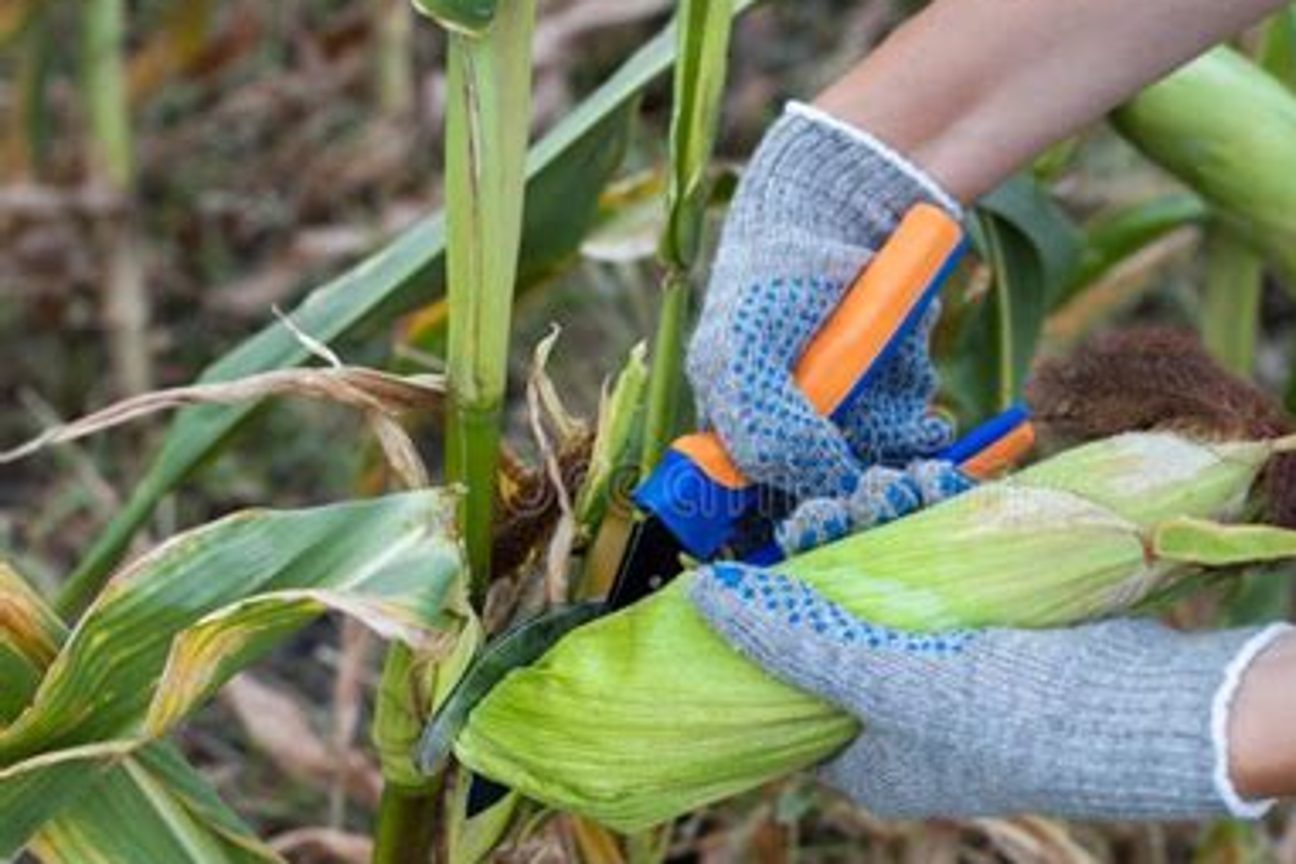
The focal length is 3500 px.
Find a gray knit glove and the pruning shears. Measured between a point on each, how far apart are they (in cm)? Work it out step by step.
Gray knit glove: pixel (1001, 709), depth ≈ 100.5 cm
Pruning shears: pixel (722, 491), depth ≈ 108.7 cm
Gap in the image plane ≈ 10.3 cm
Depth gap = 108.7 - 100.5 = 8.2 cm
Straight-line distance = √(gap in the image plane² + depth gap²) = √(10.3² + 8.2²) = 13.2 cm
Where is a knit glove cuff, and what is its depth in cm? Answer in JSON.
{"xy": [824, 188], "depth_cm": 113.5}
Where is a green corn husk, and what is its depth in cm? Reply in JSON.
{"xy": [913, 573], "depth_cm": 103.8}
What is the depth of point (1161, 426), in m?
1.097
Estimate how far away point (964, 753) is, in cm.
101.3
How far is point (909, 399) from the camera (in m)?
1.152
